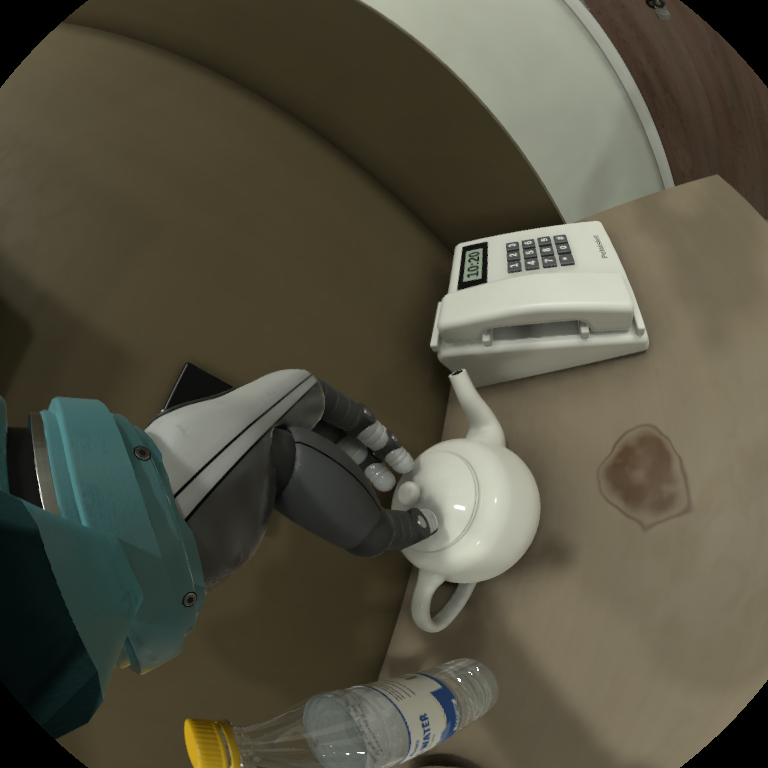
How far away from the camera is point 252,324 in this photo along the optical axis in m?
0.204

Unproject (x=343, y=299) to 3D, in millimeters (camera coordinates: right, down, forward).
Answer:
(-38, -80, 267)

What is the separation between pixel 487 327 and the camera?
0.236 metres

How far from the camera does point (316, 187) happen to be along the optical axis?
0.268 m

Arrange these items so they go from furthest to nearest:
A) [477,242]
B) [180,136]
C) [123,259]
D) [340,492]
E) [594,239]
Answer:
[477,242], [594,239], [180,136], [123,259], [340,492]

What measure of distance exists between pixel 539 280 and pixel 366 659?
1.278 feet

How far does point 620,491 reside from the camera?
156 millimetres

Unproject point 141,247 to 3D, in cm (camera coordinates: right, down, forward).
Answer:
(-18.0, -10.1, 14.7)

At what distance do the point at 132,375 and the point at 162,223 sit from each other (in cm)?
12.2

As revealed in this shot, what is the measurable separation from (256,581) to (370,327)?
0.803 ft

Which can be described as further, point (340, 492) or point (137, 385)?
point (137, 385)

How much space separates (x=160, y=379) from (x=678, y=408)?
37.2cm

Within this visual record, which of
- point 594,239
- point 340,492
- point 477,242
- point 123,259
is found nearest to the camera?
point 340,492

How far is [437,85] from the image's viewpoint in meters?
0.200

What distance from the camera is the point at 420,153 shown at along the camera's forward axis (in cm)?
29.0

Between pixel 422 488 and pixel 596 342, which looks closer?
pixel 422 488

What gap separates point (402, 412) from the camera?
29.1cm

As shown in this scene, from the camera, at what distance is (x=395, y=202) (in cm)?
35.8

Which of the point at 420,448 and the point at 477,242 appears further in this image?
the point at 477,242

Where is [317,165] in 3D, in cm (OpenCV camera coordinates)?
(-7.9, -26.0, 27.4)

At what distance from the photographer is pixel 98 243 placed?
12.2cm

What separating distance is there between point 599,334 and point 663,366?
0.218 feet

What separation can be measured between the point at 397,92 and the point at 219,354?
345mm
